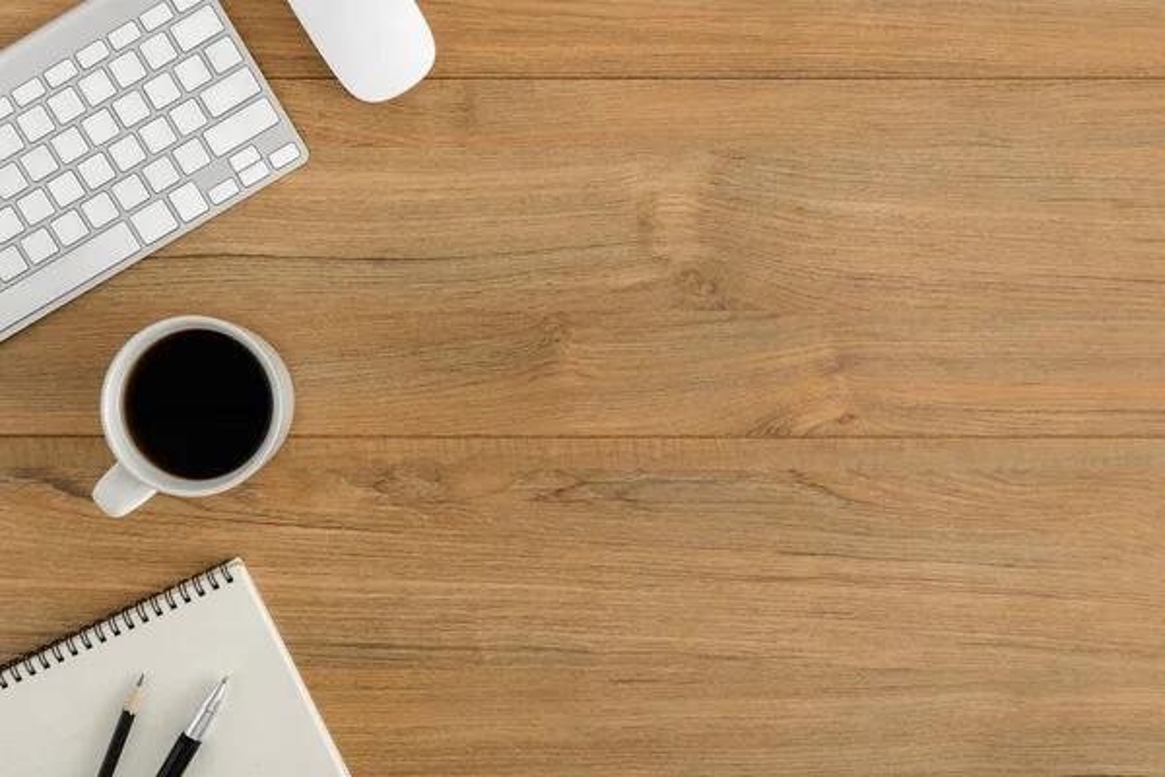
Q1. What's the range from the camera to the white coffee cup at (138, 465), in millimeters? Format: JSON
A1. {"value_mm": 928}

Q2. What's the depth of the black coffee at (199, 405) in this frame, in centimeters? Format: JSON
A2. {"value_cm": 94.7}

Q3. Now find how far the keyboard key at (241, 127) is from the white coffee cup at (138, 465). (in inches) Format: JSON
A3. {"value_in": 7.3}

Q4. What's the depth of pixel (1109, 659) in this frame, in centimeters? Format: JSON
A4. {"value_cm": 99.4}

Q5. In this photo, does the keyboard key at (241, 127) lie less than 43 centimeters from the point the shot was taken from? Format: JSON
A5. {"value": false}

